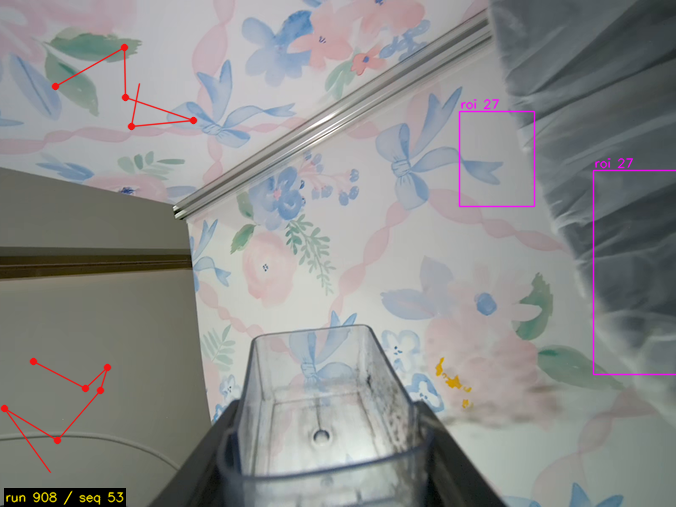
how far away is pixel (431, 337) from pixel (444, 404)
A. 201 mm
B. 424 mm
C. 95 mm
C
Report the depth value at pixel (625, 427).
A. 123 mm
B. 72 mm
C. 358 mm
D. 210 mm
C
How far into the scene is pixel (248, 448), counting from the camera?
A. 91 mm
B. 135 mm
A
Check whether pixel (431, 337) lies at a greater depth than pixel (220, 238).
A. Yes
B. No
B
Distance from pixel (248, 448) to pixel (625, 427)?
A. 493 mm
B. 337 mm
A
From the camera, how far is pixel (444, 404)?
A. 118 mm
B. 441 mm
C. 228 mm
B
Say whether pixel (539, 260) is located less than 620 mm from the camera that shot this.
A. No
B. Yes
B
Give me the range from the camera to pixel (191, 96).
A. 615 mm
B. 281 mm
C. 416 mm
C
